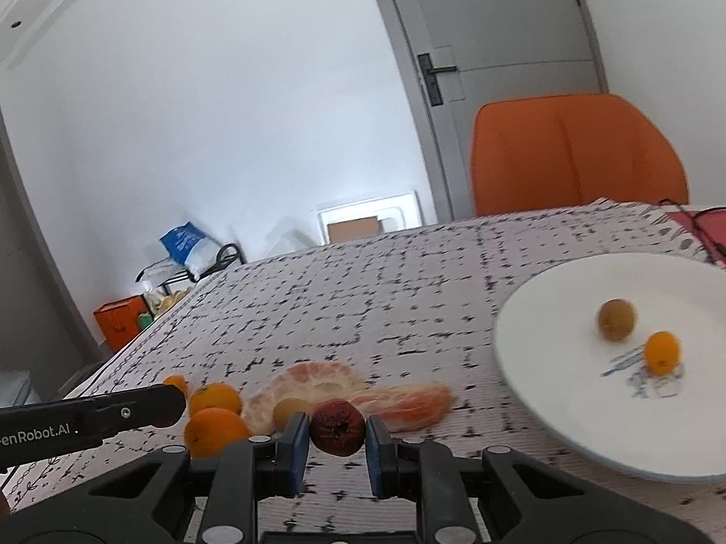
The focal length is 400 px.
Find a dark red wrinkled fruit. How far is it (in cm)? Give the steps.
Position in the image: (337, 427)
Endpoints: (334, 456), (341, 399)
Size in pixels = √((341 − 334)² + (456 − 399)²) = 57 px
Physical size ≈ 1.9 cm
Depth = focal length × physical size ÷ size in pixels = 400 × 1.9 ÷ 57 = 13.3 cm
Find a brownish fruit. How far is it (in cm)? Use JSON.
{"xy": [617, 320], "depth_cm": 20.9}
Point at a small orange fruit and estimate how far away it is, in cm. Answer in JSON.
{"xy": [662, 352], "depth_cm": 17.2}
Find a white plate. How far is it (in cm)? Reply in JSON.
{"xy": [563, 370], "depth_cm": 21.1}
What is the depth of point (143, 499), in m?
0.064
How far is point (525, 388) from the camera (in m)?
0.177
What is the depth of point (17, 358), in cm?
191.0
